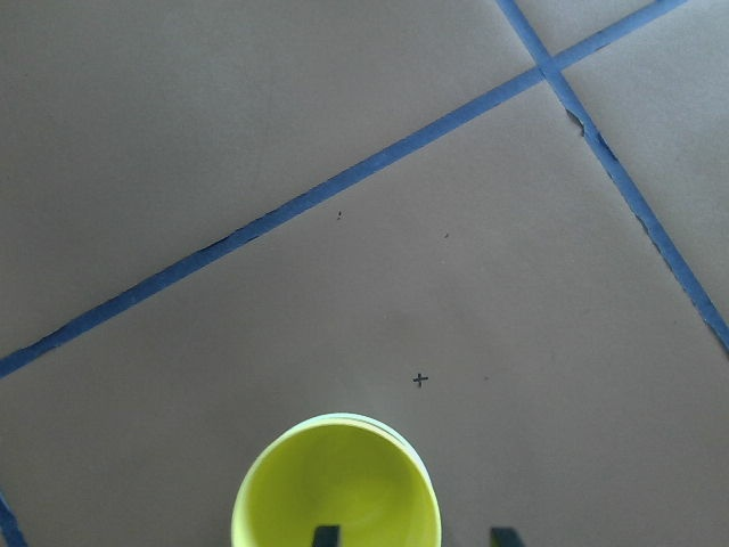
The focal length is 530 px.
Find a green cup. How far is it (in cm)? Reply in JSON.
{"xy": [345, 472], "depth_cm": 27.6}
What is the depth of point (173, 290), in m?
0.304
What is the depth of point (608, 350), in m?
0.301
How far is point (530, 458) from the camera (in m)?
0.292
